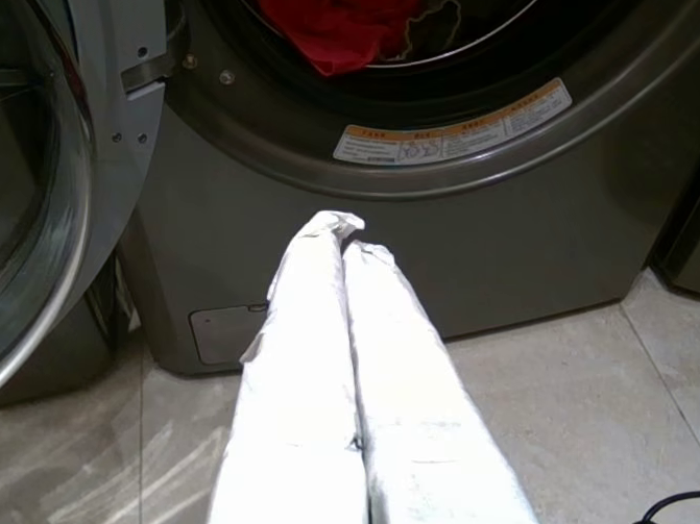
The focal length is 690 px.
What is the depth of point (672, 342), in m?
0.877
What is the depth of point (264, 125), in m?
0.627
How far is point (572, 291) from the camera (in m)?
0.862
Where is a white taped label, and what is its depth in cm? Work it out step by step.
Position in the image: (367, 145)
Edge pixels: (335, 157), (572, 103)
Size in pixels = √((572 - 335)² + (157 - 103)²) = 243 px
Actual size ≈ 23.5 cm
Distance from the camera = focal length × actual size / size in pixels = 690 × 23.5 / 243 = 66.7 cm
